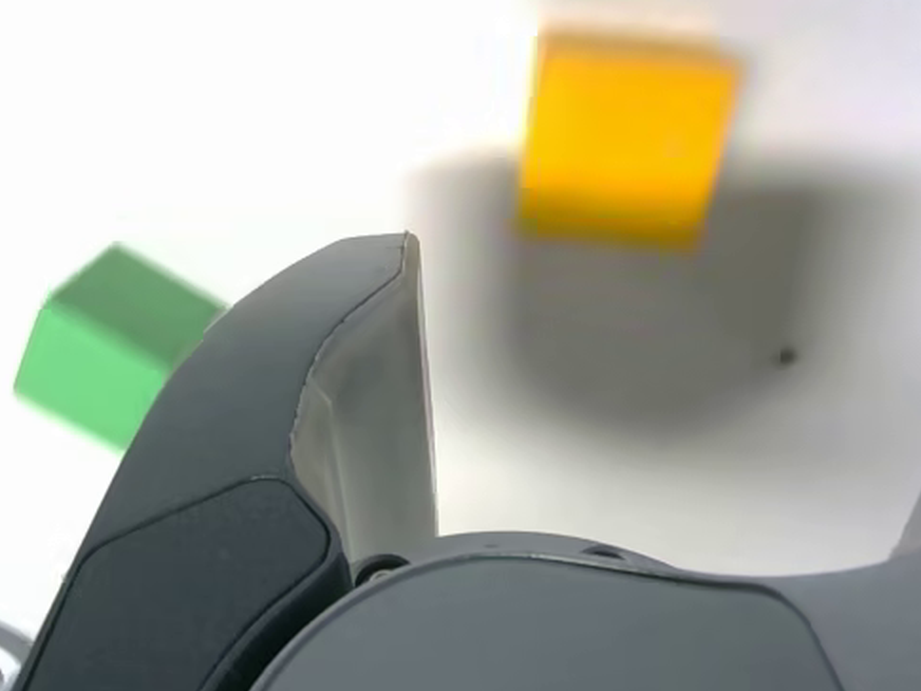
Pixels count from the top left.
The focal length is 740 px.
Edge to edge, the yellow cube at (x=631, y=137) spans 41 mm.
